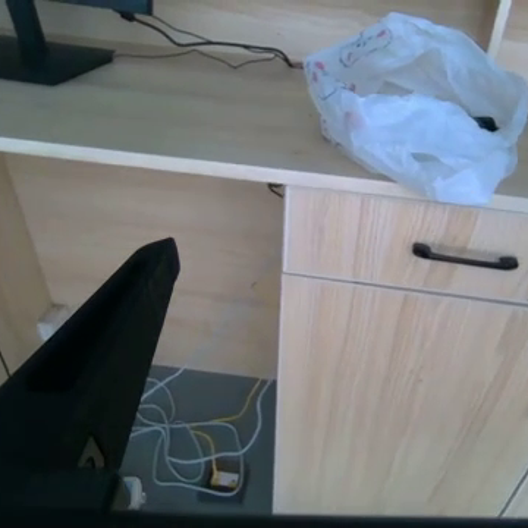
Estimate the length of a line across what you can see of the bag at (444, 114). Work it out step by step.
Real size ~ 25.0 cm
Endpoints: (315, 53), (515, 148)
Size in the image = sqrt((515 - 315)**2 + (148 - 53)**2) = 221 px
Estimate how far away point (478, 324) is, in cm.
64.2
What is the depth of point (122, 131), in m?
0.576
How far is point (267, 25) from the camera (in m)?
0.865
